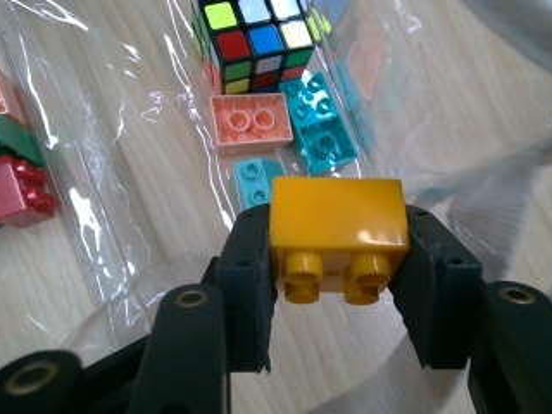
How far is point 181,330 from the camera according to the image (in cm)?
6.1

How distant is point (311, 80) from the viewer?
24.4 centimetres

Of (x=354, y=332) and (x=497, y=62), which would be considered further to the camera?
(x=497, y=62)

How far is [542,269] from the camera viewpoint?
0.272 m

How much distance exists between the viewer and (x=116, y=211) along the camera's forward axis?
235mm

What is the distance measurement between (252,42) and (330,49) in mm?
92

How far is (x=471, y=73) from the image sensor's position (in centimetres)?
29.2

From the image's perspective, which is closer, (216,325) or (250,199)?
(216,325)

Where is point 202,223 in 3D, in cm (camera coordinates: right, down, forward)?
(-4.6, 1.0, 24.1)

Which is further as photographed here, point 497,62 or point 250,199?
point 497,62

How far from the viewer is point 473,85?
11.41 inches

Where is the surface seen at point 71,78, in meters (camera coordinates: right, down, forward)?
(-0.128, -0.081, 0.244)

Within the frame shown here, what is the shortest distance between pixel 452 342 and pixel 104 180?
221 mm

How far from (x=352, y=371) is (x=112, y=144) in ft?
0.691

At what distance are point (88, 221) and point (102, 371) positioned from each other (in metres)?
0.190

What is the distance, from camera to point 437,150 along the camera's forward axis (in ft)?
0.903

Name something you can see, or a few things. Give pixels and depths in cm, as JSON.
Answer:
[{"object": "salmon brick", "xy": [250, 123], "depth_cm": 23.0}, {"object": "yellow brick", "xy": [337, 226], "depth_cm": 8.2}]

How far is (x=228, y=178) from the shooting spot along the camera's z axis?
0.248 metres
